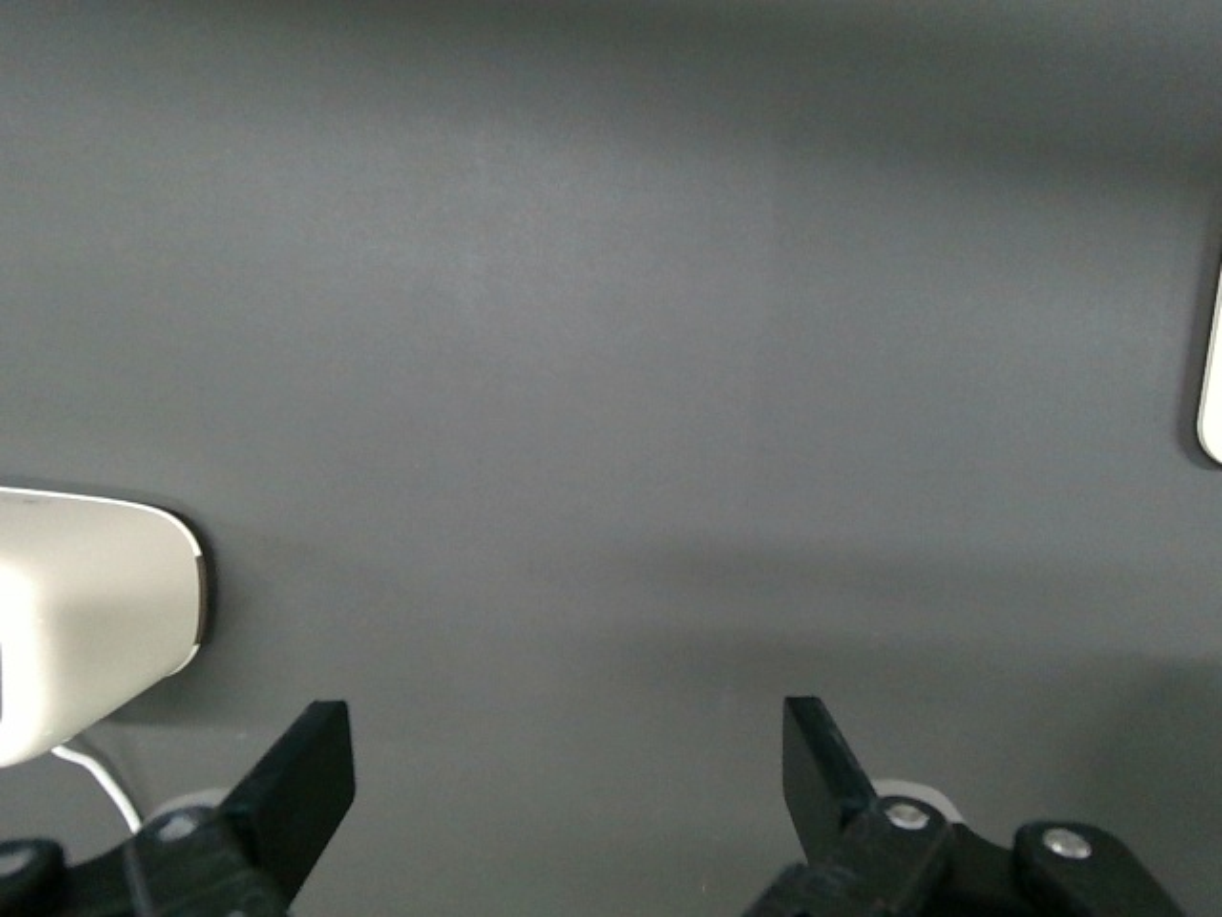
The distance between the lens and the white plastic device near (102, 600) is 45 cm.
